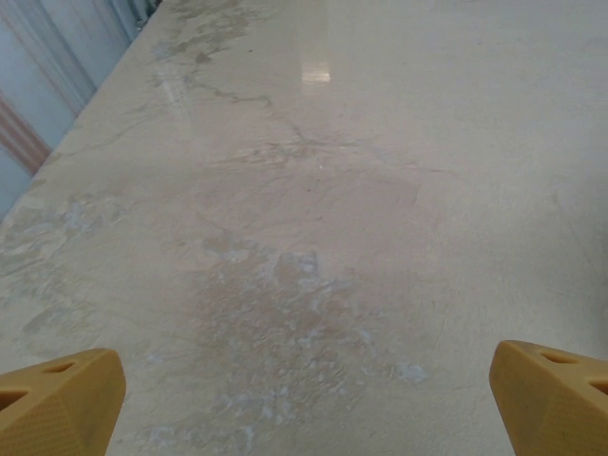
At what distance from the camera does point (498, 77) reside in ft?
0.970

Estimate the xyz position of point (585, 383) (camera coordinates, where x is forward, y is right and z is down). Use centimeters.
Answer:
(6.9, 5.3, 3.0)

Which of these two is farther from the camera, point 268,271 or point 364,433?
point 268,271

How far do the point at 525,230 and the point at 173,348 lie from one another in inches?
8.17

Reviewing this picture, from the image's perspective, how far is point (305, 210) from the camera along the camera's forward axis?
0.238 m

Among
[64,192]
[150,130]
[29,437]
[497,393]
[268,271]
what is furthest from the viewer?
[150,130]

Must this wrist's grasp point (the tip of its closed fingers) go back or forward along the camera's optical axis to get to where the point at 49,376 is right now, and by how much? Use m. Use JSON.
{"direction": "back", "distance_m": 0.018}

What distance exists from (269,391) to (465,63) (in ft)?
0.981

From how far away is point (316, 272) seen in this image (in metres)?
0.211

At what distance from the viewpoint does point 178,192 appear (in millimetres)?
258

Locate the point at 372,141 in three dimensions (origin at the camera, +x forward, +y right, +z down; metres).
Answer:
(0.268, 0.053, -0.061)

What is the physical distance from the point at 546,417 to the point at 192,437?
5.85 inches

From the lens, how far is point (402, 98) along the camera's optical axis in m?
0.292

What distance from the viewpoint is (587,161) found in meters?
0.237

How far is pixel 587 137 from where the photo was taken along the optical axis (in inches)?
9.81

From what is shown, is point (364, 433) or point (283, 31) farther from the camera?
point (283, 31)

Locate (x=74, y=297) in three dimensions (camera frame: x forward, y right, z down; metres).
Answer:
(0.218, -0.134, 0.043)

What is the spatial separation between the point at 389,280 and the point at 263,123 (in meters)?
0.163

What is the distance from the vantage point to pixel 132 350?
19.6 cm

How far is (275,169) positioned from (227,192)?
3.8 cm

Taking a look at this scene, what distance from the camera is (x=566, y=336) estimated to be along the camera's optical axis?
0.177 meters

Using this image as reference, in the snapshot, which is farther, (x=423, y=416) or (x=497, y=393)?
(x=423, y=416)

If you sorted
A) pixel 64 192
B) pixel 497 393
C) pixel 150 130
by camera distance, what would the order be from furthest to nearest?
pixel 150 130, pixel 64 192, pixel 497 393

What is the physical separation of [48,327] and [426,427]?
8.11 inches

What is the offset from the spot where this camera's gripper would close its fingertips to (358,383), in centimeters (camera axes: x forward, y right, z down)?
(8.1, 2.7, 4.0)

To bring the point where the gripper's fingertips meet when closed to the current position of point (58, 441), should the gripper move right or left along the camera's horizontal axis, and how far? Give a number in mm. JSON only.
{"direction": "left", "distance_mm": 48}

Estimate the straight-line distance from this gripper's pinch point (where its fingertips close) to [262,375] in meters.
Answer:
0.098
